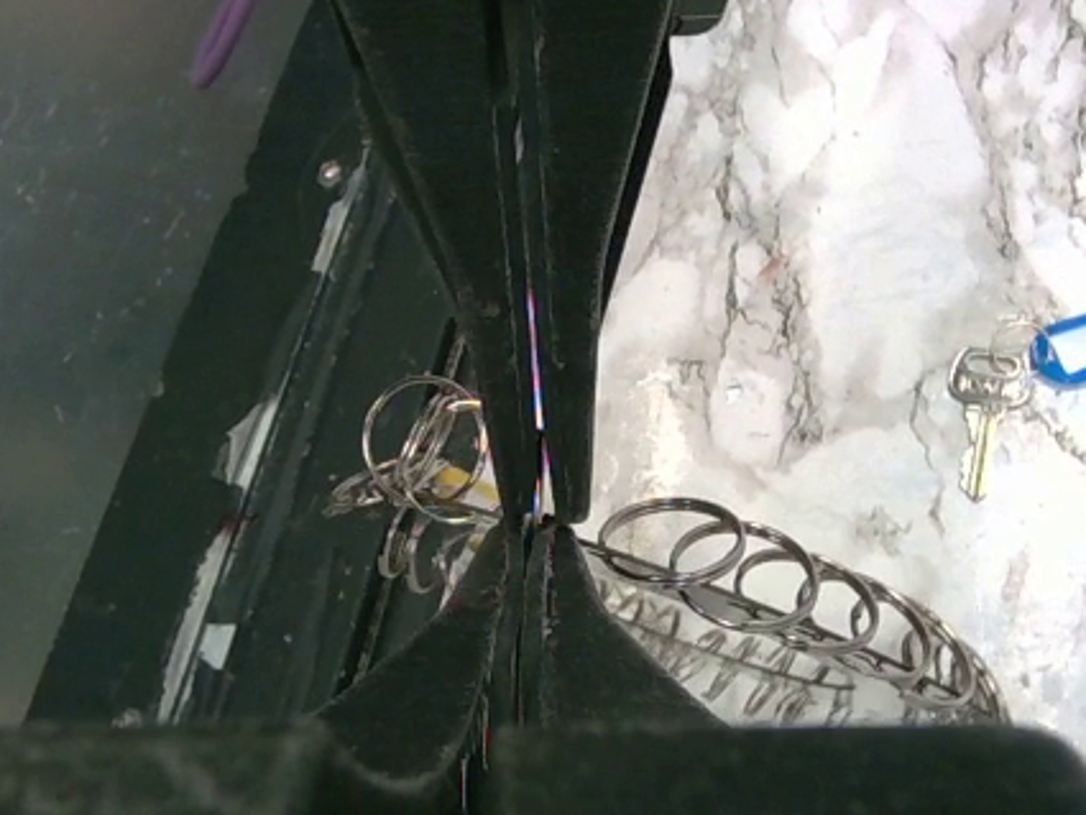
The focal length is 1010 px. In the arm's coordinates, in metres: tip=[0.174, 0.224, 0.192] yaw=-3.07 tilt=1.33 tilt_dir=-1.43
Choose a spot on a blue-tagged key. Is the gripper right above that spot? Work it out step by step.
Blue-tagged key: pixel (1071, 346)
Spot straight below the gripper: (533, 549)
Error right in the picture ≈ 0.128 m
Error up in the picture ≈ 0.112 m
Picture right, in the arm's axes = (cos(yaw), sin(yaw)) = (cos(-3.07), sin(-3.07)) = (-0.997, -0.072)
Picture up, in the arm's axes = (-sin(yaw), cos(yaw)) = (0.072, -0.997)
Move = error right · picture right + error up · picture up = 0.128 · (-0.997, -0.072) + 0.112 · (0.072, -0.997) = (-0.120, -0.121) m
Goal = tip + move = (0.174, 0.224) + (-0.120, -0.121) = (0.054, 0.103) m
Distance to move = √((-0.120)² + (-0.121)²) = 0.170 m
Lined up (within 0.02 m)? 0.170 ≥ 0.02, so no
